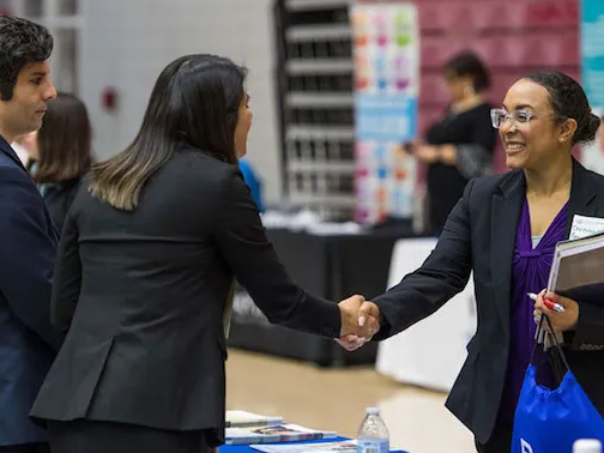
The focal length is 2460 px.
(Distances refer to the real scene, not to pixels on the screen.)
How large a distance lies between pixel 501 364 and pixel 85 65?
63.8 feet

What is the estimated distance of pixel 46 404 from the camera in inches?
178

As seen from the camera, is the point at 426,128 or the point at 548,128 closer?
the point at 548,128

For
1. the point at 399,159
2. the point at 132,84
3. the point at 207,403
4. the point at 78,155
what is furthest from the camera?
the point at 132,84

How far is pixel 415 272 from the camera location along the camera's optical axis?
5.76 metres

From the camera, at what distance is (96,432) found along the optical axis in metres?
4.45

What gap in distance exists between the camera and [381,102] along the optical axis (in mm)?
16296

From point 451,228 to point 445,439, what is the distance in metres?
5.22

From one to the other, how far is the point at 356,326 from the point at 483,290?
47 centimetres

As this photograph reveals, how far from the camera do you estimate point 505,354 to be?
5363 millimetres

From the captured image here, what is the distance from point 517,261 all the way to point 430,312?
0.34 metres

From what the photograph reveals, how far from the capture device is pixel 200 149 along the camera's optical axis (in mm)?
4575

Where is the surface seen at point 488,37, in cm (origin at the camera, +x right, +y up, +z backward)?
(126, 128, -1668)

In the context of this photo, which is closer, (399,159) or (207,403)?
(207,403)

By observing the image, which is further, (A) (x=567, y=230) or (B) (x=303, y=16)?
(B) (x=303, y=16)

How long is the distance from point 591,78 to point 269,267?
926 cm

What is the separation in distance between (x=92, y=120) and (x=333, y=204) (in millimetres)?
5738

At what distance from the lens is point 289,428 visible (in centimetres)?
582

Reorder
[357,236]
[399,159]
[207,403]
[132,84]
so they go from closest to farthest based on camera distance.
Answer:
[207,403], [357,236], [399,159], [132,84]

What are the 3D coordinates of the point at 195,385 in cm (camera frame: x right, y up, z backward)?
(-19, -29, -446)

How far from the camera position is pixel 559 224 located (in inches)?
213

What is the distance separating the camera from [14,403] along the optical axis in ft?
16.2

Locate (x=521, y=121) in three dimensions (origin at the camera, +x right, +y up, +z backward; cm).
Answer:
(48, 23, -543)
